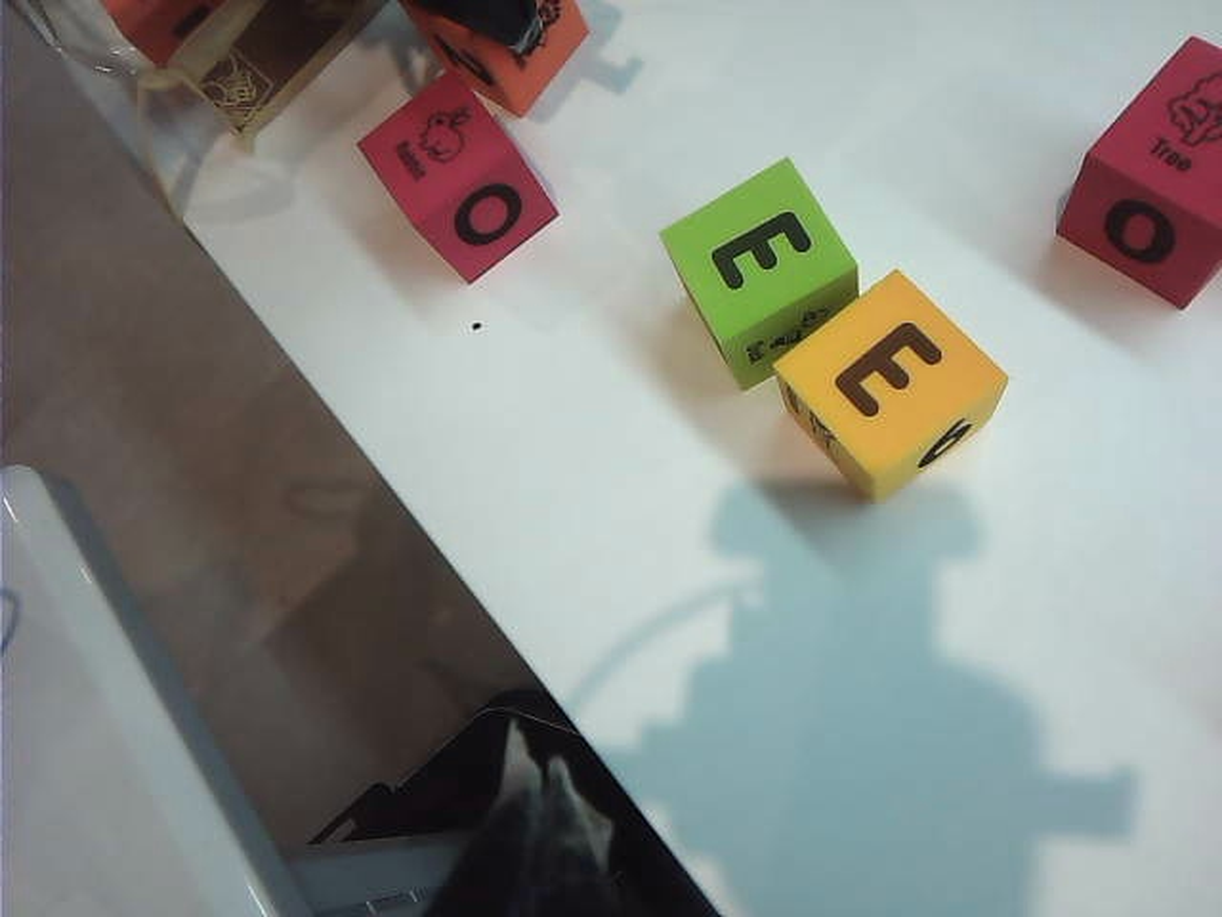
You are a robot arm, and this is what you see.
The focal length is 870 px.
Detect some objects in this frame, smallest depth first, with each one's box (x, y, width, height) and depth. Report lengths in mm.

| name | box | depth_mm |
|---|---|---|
| red letter block | [1058, 38, 164, 270] | 268 |
| yellow letter block | [775, 271, 231, 230] | 269 |
| green letter block | [661, 159, 196, 229] | 291 |
| red letter block | [359, 75, 199, 208] | 340 |
| red letter block | [401, 0, 187, 117] | 375 |

